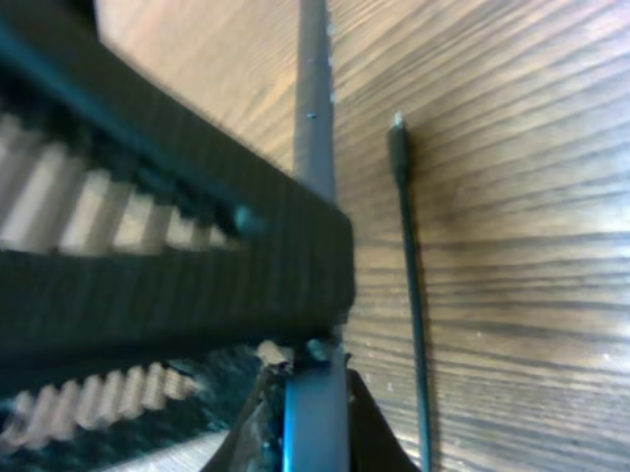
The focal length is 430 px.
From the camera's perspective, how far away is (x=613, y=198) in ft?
0.422

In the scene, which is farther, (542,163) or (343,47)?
(343,47)

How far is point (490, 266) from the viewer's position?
15.6 centimetres

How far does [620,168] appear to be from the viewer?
5.06 inches

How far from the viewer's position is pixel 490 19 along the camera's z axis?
17.0cm

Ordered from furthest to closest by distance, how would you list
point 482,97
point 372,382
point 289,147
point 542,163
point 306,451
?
point 289,147, point 372,382, point 482,97, point 542,163, point 306,451

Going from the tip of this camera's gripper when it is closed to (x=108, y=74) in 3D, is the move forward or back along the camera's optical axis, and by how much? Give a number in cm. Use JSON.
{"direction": "back", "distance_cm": 4.7}

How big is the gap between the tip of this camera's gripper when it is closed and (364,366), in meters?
0.105

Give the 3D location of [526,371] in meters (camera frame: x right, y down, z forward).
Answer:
(0.071, 0.046, 0.141)

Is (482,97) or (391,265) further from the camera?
(391,265)

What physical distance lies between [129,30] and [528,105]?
0.621 meters

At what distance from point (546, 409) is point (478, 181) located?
0.274ft

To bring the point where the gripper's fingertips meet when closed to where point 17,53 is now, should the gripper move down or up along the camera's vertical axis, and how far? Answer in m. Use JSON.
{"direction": "up", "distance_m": 0.054}

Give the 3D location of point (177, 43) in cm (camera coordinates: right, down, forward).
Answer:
(-14.4, -20.2, 44.8)

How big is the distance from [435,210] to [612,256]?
0.067 m

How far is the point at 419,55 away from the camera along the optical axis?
0.196 meters

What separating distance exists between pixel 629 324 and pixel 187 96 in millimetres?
393

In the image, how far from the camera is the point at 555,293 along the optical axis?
0.452ft

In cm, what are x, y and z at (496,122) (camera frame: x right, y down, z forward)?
(7.0, -4.4, 16.2)

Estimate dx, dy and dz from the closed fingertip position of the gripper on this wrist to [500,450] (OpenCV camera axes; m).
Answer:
(0.062, 0.039, 0.049)

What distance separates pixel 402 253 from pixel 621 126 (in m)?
0.091

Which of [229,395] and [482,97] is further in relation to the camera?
[482,97]

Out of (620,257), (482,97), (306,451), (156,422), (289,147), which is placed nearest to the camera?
(306,451)

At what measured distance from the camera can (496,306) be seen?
5.98 inches

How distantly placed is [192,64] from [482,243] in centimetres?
34.9

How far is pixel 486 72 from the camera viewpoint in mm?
168

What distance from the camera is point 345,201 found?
0.219 meters
